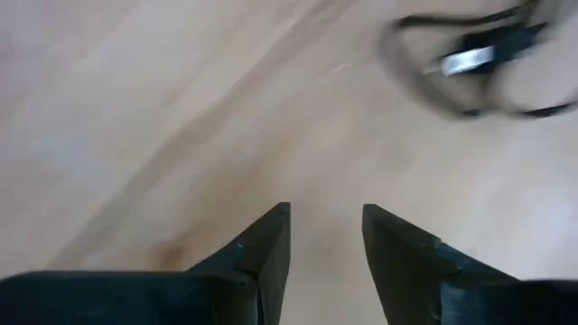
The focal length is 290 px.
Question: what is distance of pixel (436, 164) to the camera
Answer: 140 mm

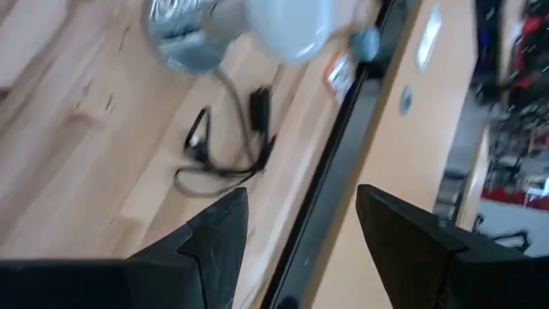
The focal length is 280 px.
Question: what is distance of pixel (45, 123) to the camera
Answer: 236 mm

